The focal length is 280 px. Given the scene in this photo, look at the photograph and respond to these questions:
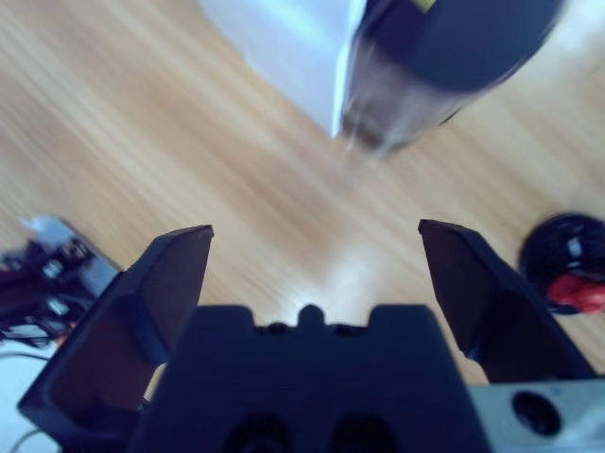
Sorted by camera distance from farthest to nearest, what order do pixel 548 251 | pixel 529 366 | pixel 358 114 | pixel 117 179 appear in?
1. pixel 117 179
2. pixel 548 251
3. pixel 358 114
4. pixel 529 366

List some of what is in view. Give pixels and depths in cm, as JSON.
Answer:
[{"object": "machine", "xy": [284, 47], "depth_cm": 18.6}]

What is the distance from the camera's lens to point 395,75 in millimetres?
135

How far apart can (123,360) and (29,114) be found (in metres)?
0.409

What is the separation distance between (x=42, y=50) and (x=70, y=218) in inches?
7.75

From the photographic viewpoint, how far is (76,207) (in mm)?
323

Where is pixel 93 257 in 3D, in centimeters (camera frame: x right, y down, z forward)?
(-24.5, 1.9, 31.5)

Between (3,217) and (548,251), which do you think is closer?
(548,251)

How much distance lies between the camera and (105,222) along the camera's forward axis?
0.323 meters

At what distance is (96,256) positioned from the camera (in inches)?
12.53

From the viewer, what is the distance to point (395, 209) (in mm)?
306

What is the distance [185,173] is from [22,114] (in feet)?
0.695

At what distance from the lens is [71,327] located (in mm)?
310

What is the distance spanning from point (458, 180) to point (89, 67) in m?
0.426

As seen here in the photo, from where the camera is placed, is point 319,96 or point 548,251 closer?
point 319,96

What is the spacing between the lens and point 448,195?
0.301 m

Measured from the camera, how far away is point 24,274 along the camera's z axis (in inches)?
10.90

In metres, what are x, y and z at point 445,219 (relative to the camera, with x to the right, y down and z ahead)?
(0.147, -0.022, 0.304)
